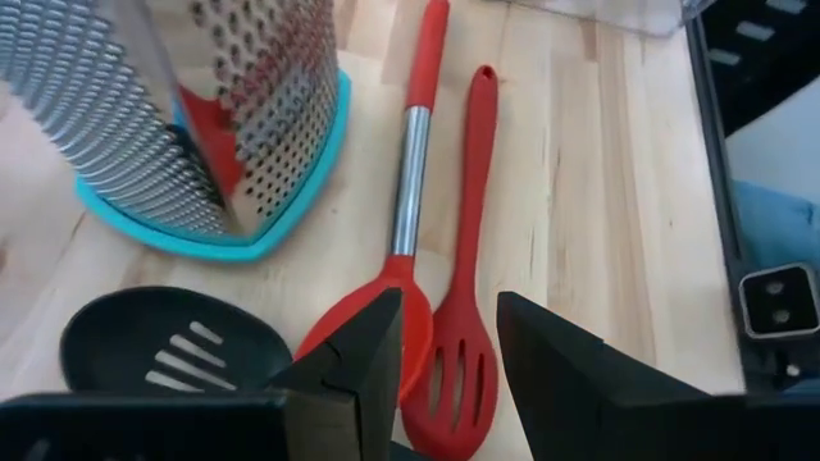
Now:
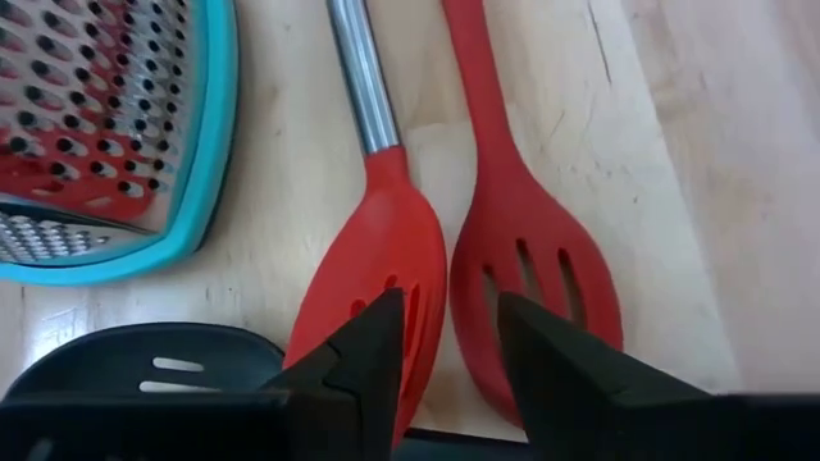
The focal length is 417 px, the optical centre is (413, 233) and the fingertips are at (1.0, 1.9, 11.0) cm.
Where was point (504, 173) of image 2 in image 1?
[463, 297]
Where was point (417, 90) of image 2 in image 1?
[429, 226]
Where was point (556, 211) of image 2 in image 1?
[484, 332]
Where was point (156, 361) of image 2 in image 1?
[192, 324]
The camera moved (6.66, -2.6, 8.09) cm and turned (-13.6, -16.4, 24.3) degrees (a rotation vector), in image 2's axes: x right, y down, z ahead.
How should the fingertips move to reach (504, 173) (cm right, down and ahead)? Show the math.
Match in image 1: (463, 297)
Lens distortion: small
Without the rotation = (463, 297) rotated by (13.6, 16.4, -24.3) degrees = (591, 146)
Shift in x = 591 − 504 = 87 px
Pixels from centre = 591 − 413 = 178 px
Depth = (focal length × move right − pixels from centre × move ahead) ÷ shift = (417 × 6.66 − 178 × 8.09) ÷ 87 = (2777.22 − 1440.02) ÷ 87 = 1337.2 ÷ 87 = 15.4 cm
Right of the camera = (x − centre x) × depth ÷ focal length = (504 − 413) × 15.4 ÷ 417 = 3.4 cm
Down from the camera = (y − centre y) × depth ÷ focal length = (173 − 233) × 15.4 ÷ 417 = -2.2 cm
Offset = (right, down, depth) − fingertips = (3.4, -2.2, 15.4) − (1.0, 1.9, 11.0) = (2.4, -4.1, 4.4) cm
Would closing now pinch that exact spot? no
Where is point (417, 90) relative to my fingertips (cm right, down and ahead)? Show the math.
Match in image 1: (429, 226)
Lens distortion: small
Without the rotation = (429, 226) rotated by (13.6, 16.4, -24.3) degrees = (526, 91)
Shift in x = 526 − 417 = 109 px
Pixels from centre = 526 − 413 = 113 px
Depth = (focal length × move right − pixels from centre × move ahead) ÷ shift = (417 × 6.66 − 113 × 8.09) ÷ 109 = (2777.22 − 914.17) ÷ 109 = 1863.05 ÷ 109 = 17.1 cm
Right of the camera = (x − centre x) × depth ÷ focal length = (417 − 413) × 17.1 ÷ 417 = 0.2 cm
Down from the camera = (y − centre y) × depth ÷ focal length = (90 − 233) × 17.1 ÷ 417 = -5.9 cm
Offset = (right, down, depth) − fingertips = (0.2, -5.9, 17.1) − (1.0, 1.9, 11.0) = (-0.8, -7.8, 6.1) cm
Would closing now pinch that exact spot? no
